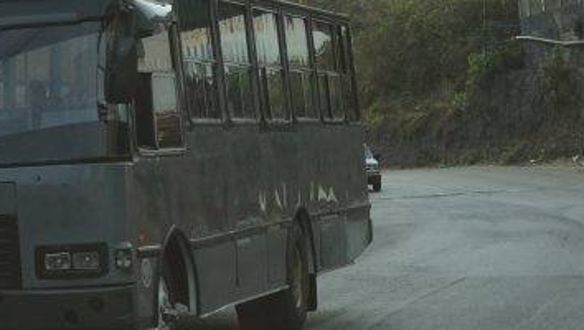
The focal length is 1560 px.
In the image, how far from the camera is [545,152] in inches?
2485

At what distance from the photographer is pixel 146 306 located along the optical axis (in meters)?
10.6

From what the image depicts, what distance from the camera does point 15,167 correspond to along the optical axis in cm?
1037

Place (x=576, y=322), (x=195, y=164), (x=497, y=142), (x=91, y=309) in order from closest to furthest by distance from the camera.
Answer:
1. (x=91, y=309)
2. (x=195, y=164)
3. (x=576, y=322)
4. (x=497, y=142)

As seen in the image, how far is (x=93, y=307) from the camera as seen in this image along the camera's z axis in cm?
1014

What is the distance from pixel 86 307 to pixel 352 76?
8.03 meters

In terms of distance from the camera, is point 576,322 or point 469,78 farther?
point 469,78

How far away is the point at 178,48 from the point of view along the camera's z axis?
471 inches

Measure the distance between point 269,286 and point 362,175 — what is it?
442 cm

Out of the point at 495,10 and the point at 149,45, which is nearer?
the point at 149,45

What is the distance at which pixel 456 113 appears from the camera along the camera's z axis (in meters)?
70.6

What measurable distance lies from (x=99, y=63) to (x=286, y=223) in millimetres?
4497

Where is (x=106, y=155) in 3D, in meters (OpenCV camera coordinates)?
(-1.24, -0.06, 10.40)

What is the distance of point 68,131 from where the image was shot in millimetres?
10430

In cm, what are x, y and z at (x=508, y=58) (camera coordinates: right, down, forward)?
(943, -463, 6837)

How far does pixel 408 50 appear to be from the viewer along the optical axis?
254 ft

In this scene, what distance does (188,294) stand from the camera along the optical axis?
11.7m

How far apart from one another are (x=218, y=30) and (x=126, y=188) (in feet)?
10.2

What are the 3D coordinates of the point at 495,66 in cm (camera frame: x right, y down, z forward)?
(889, -429, 6859)

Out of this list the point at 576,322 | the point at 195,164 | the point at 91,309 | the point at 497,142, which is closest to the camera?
the point at 91,309

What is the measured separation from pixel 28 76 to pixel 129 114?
0.74 meters

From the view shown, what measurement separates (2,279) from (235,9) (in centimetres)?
430

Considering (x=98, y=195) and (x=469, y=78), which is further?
(x=469, y=78)
